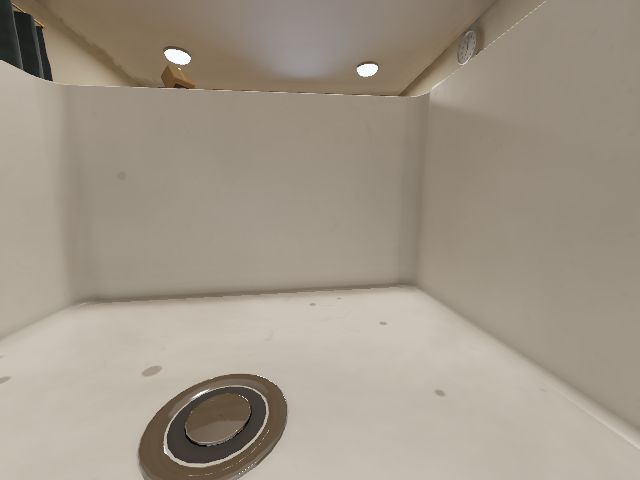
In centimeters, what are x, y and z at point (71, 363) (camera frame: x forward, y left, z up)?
(23.9, 22.7, -11.3)

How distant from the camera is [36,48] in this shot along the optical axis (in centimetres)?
209.5

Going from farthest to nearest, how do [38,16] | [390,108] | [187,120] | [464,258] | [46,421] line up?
[38,16] > [390,108] > [187,120] > [464,258] > [46,421]

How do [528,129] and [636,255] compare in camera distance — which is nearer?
[636,255]

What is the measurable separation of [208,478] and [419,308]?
0.949 ft

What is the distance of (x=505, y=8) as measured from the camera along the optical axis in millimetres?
2293

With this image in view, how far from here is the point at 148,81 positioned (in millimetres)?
3877

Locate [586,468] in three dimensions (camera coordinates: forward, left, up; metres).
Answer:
(0.140, -0.143, -0.122)

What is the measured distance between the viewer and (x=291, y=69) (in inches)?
141.08

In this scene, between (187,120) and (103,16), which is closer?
(187,120)

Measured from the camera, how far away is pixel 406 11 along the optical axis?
251.6 centimetres

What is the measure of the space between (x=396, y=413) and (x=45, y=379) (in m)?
0.283

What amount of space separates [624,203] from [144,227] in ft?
1.669

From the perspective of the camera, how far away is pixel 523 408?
0.180m

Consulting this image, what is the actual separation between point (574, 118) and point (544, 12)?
105mm

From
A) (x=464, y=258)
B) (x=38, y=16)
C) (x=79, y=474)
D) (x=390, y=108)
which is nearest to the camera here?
(x=79, y=474)

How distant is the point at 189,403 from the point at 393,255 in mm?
347

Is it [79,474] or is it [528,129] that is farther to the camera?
[528,129]

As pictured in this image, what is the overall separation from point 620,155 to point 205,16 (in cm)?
344.8

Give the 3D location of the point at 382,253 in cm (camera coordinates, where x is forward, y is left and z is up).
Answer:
(43.9, -10.5, -2.3)

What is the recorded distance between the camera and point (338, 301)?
0.379 m

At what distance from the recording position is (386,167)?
42.8 centimetres

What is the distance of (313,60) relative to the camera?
3.363m
